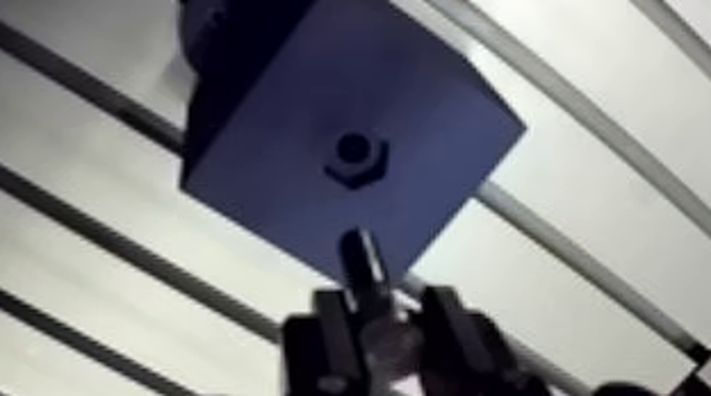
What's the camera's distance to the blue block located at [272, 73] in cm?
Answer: 23.9 centimetres.
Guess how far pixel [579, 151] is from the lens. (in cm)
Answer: 34.4 centimetres.
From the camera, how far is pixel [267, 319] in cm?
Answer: 36.5 centimetres.
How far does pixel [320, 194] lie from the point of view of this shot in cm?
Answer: 25.8 centimetres.
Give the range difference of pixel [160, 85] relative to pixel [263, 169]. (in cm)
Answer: 5.7 centimetres.
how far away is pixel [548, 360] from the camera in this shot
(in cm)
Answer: 39.0 centimetres.
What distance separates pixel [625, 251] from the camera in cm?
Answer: 36.8 centimetres.
